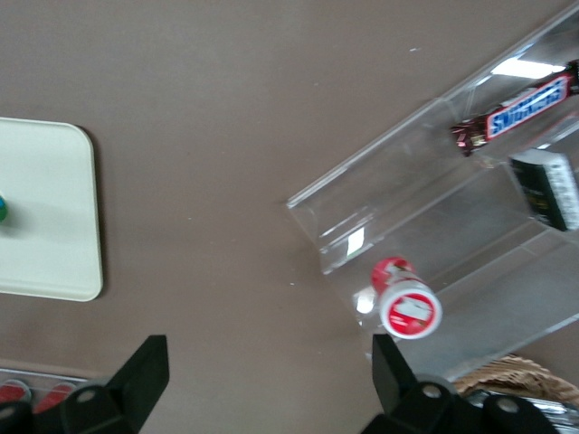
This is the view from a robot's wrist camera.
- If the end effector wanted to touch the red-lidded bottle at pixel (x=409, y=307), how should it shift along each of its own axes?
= Right by 0.116 metres, down by 0.051 metres and forward by 0.162 metres.
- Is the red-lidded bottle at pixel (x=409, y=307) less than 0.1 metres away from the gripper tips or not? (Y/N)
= N.
